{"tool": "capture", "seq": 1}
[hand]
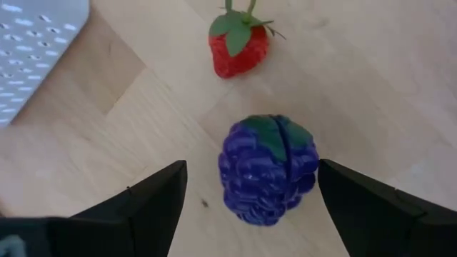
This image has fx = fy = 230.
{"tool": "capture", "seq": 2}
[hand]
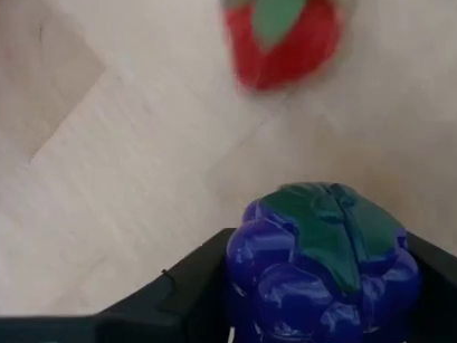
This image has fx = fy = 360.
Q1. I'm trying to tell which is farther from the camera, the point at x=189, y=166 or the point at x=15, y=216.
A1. The point at x=15, y=216

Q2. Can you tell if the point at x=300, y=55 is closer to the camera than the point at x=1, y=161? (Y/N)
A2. Y

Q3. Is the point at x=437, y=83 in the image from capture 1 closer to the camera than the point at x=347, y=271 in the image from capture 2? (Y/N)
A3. N

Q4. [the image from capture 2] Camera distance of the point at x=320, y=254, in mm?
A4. 82 mm

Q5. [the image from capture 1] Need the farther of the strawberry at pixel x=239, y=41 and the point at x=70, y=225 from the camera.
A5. The strawberry at pixel x=239, y=41

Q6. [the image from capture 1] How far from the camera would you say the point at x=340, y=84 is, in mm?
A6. 136 mm

